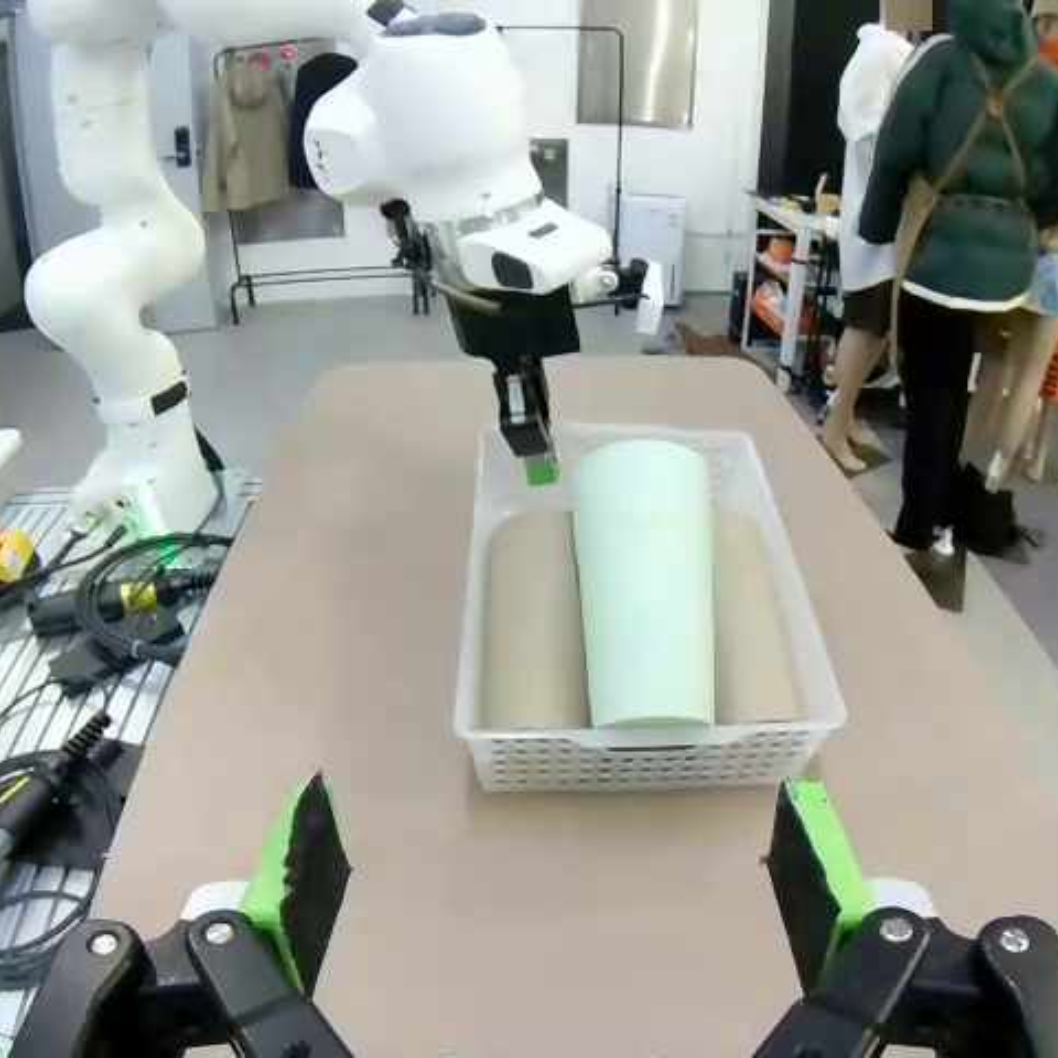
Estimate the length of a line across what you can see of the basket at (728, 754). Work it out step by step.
Real size ≈ 21.3 cm
Edges: (466, 608), (812, 608)
Size in pixels = 812 − 466 = 346 px
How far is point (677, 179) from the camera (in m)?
3.662
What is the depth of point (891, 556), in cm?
66.1
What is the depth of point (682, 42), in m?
3.267
